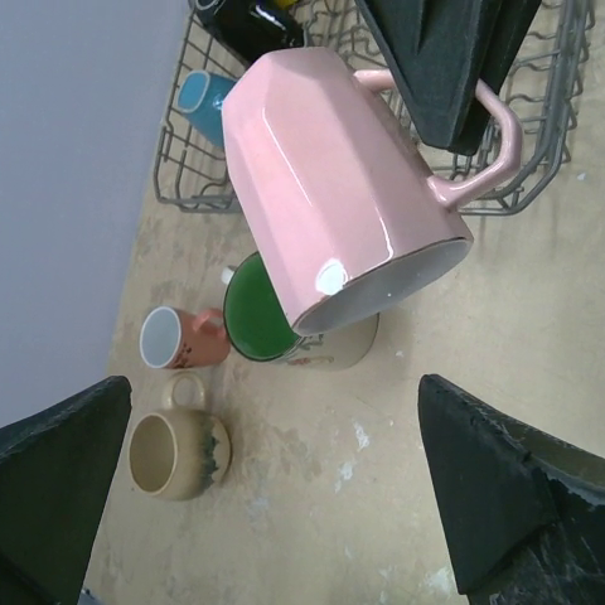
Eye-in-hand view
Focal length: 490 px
[request] From the viewpoint of the camera, is the pink mug near 357,226 to the right or left of the orange mug near 180,339?
[reply] right
[request] Answer farther or closer: relative to the camera, which way must the orange mug near 180,339 move to reach the pink mug near 357,226?
[reply] closer
[request] Would you say the pink mug near 357,226 is farther from the viewer than the tan cup near 180,450, or closer to the viewer?
[reply] closer
[request] If we moved the tan cup near 180,450 instead of the camera, which way sideways would it need to go to be horizontally centred in the photo?
[reply] right
[request] To put the tan cup near 180,450 at the pink mug near 357,226, which way in the frame must it move? Answer with up or down.
[reply] up
[request] To be placed on the orange mug near 180,339, does the tan cup near 180,450 have to go down or up in the frame?
[reply] up
